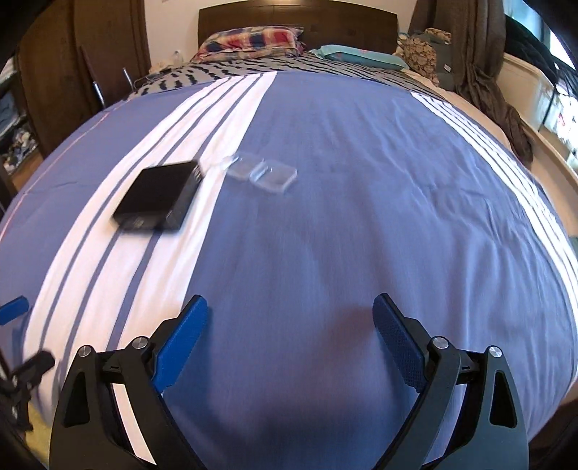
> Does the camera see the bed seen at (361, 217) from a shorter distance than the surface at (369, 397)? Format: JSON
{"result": false}
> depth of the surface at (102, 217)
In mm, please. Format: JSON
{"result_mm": 180}
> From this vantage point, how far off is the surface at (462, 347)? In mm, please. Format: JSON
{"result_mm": 95}
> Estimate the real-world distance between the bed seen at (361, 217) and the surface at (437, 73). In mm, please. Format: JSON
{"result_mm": 1431}
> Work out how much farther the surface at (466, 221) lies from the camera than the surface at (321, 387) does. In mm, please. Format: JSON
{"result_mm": 87}
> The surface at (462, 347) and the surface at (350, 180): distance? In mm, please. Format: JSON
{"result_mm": 167}
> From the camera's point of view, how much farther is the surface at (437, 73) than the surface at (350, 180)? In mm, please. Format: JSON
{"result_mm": 623}
